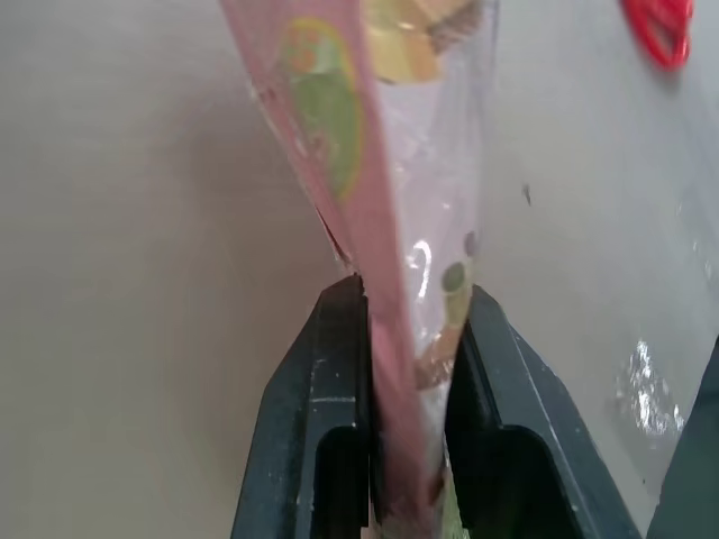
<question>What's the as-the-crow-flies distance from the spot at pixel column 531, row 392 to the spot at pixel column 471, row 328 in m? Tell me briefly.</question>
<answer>Estimated: 0.013 m.</answer>
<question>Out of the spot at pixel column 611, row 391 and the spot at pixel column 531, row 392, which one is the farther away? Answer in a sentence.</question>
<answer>I'd go with the spot at pixel column 611, row 391.</answer>
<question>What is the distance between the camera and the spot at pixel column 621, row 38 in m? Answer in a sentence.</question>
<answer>The spot at pixel column 621, row 38 sits about 0.256 m away.</answer>
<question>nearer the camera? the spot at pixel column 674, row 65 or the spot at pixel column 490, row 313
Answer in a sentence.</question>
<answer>I'd say the spot at pixel column 490, row 313.</answer>
